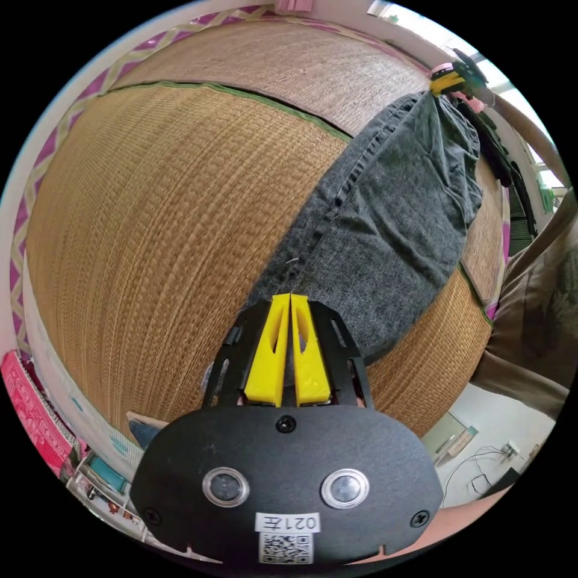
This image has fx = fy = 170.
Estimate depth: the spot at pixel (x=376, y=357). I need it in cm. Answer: 32.5
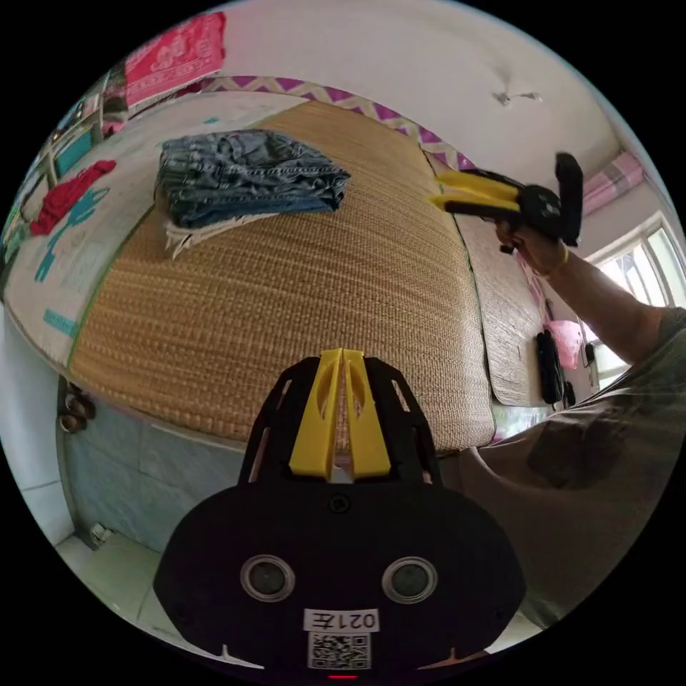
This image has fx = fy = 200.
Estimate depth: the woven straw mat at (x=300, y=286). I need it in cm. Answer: 44.9
